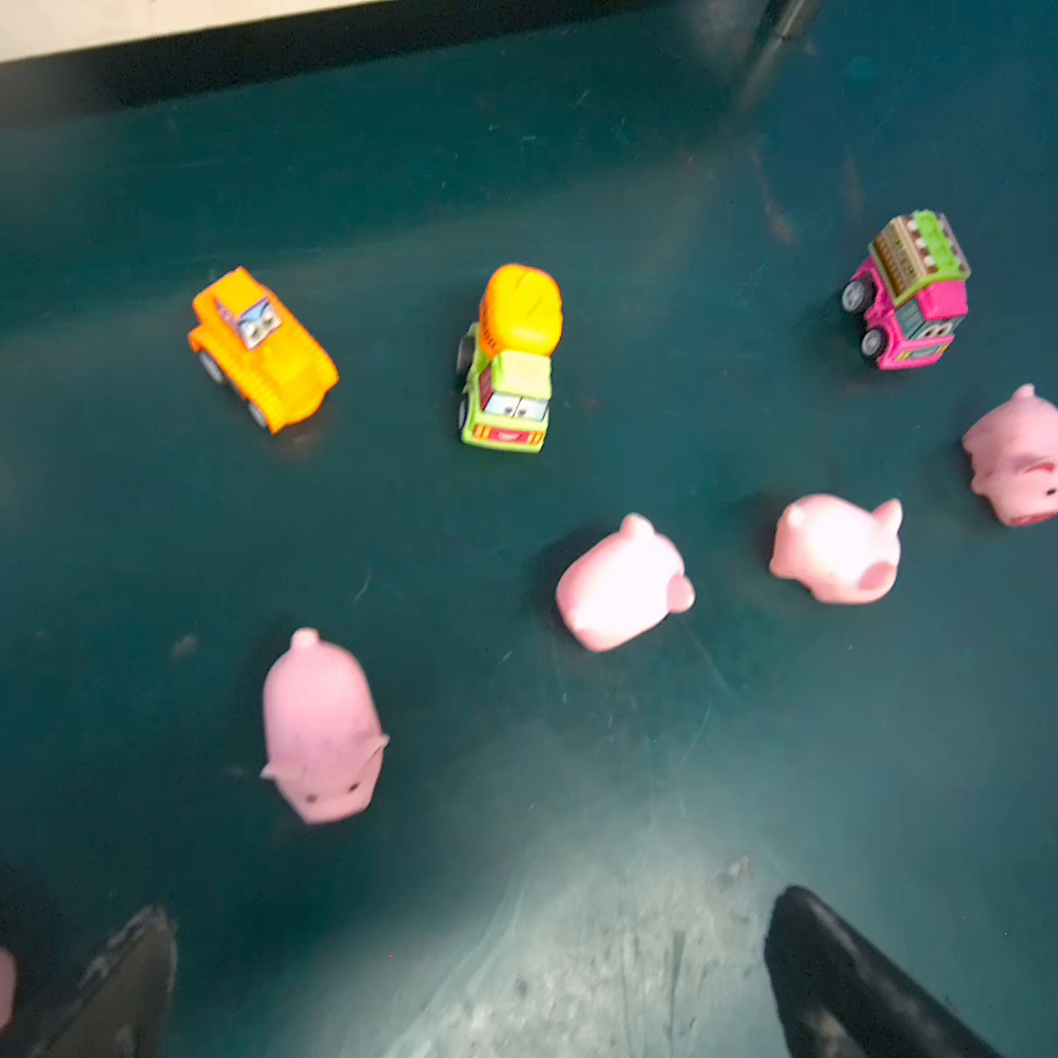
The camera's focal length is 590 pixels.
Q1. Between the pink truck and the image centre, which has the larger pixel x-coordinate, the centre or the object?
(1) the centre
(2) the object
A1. 2

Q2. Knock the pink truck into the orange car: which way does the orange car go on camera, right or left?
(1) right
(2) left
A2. 2

